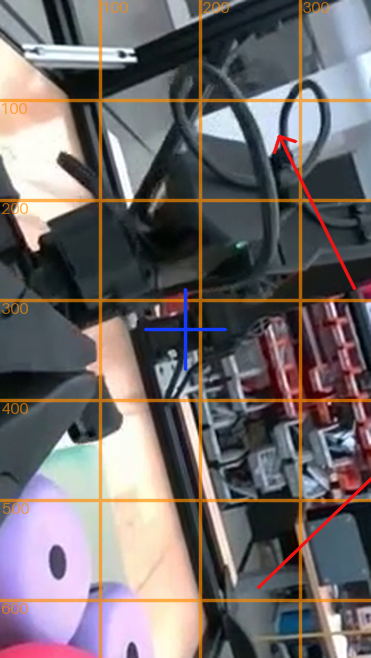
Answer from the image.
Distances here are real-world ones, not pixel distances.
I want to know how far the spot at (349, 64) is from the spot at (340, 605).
4.24 m.
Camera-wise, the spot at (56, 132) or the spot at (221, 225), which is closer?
The spot at (221, 225).
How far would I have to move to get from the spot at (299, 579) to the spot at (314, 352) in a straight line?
1.02 m.
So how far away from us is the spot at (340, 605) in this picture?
2.31 m.
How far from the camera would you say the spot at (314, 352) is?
2.25 m.
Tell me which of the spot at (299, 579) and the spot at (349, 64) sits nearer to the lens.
The spot at (299, 579).
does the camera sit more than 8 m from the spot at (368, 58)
No.
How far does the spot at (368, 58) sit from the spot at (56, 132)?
4.84 m.
